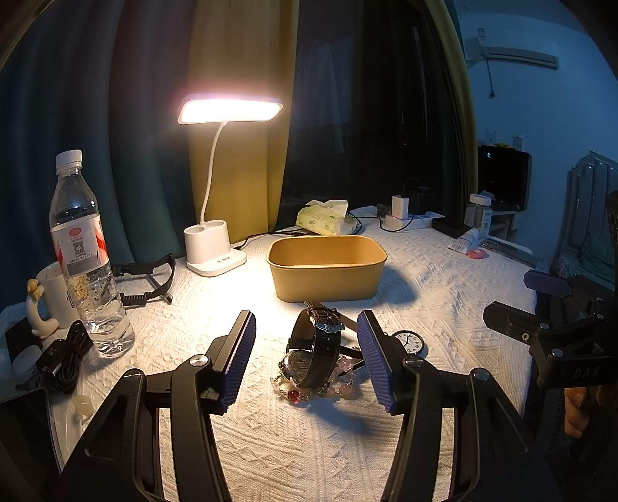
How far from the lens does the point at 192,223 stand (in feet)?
1.57

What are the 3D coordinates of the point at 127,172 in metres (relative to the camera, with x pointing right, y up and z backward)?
(-0.328, 0.146, -0.329)

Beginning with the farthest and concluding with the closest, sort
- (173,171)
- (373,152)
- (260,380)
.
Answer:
(373,152) → (173,171) → (260,380)

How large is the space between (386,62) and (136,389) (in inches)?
57.29

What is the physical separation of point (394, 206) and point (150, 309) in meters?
0.60

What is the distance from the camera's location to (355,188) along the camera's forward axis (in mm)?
908

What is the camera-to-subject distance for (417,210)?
2.040 ft

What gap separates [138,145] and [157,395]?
1.444 feet

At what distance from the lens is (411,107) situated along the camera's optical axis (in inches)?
37.99

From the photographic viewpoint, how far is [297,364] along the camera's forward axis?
7.28 inches

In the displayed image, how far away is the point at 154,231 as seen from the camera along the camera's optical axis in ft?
1.33

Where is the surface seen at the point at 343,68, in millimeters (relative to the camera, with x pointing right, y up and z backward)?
(224, 1098, -1097)

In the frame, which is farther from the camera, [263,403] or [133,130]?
[133,130]

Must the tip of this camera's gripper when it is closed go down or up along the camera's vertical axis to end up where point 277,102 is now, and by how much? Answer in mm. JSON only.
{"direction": "up", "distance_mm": 254}

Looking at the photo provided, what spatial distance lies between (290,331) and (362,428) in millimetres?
139

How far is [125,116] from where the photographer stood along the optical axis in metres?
0.28

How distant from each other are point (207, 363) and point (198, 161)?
455mm

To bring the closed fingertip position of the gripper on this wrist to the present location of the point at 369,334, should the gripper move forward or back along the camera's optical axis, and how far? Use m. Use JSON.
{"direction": "back", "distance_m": 0.033}

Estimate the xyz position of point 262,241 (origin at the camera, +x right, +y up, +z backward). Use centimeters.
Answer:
(-10.1, 2.4, -54.2)

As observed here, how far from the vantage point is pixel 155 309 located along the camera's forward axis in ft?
0.92

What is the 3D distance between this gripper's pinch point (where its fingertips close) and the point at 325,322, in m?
0.04

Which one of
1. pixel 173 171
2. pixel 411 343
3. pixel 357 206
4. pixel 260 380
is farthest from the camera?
pixel 357 206

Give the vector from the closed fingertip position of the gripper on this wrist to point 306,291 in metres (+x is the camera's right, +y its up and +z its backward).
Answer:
(0.000, -0.016, -0.175)

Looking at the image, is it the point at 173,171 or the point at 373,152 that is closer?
the point at 173,171

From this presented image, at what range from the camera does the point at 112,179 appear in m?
0.31

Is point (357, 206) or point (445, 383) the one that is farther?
point (357, 206)

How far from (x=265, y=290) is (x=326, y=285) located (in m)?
0.10
